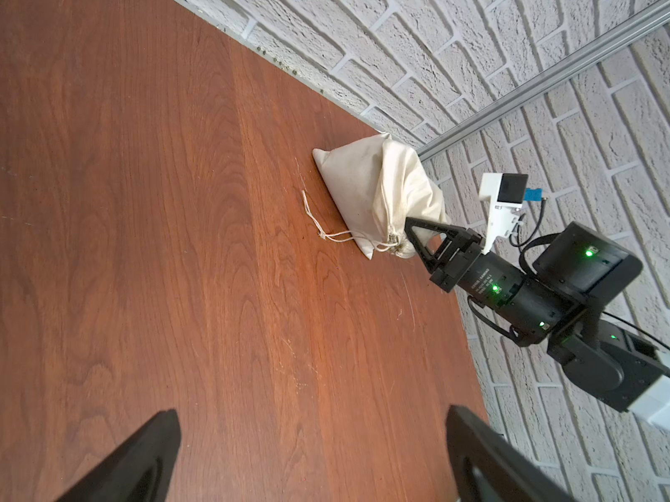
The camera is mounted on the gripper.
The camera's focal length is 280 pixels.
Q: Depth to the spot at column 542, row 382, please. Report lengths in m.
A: 0.668 metres
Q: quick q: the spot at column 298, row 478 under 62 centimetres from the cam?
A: yep
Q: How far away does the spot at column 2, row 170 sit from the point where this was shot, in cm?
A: 18.7 centimetres
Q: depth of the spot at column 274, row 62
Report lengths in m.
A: 0.496 metres
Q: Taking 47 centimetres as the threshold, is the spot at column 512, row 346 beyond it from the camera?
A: yep
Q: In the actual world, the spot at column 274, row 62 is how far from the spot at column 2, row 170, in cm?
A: 42.1 centimetres
